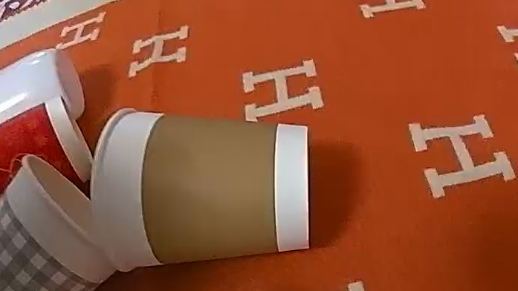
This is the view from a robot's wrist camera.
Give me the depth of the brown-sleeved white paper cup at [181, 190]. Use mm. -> 173 millimeters
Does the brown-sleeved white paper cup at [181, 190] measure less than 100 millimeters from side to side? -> yes
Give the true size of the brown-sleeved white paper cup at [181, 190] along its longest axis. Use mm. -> 86 millimeters
